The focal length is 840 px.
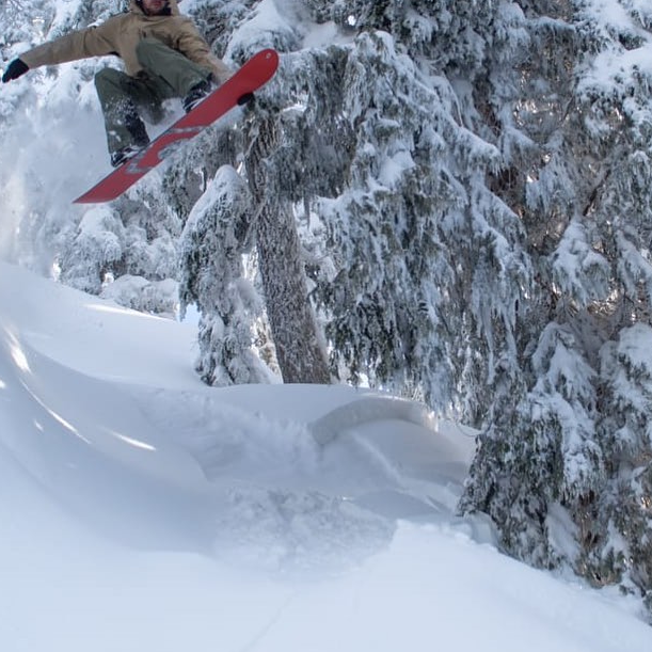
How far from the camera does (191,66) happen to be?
7075 mm

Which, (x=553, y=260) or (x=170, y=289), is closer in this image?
(x=553, y=260)

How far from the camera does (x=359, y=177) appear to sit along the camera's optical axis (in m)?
6.76

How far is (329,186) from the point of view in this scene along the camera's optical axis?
849 cm

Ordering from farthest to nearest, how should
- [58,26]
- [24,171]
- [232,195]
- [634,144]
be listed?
[58,26], [24,171], [232,195], [634,144]

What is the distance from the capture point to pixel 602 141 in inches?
280

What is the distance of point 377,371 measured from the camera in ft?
23.4

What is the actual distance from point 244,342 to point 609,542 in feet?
21.5

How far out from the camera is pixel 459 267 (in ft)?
24.5

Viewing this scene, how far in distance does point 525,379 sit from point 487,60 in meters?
2.89

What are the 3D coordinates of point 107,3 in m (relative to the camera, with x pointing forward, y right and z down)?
(12.04, -3.15, -4.64)

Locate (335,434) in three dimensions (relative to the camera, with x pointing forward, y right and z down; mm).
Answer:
(9159, 102, 1180)

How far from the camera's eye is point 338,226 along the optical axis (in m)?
6.68

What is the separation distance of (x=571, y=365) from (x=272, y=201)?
3461 mm

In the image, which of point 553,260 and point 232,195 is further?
point 232,195

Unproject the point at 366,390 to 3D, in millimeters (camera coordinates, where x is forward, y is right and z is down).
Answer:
(10229, 488, 774)

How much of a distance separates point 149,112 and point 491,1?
3.38 metres

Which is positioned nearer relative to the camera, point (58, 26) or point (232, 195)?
point (232, 195)

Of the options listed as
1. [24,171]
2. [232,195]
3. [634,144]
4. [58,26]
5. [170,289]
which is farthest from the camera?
[170,289]

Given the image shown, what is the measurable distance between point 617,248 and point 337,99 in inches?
112

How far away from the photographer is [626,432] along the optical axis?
22.7 ft

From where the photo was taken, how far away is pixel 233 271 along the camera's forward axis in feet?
32.4

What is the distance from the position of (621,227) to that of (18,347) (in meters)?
5.79
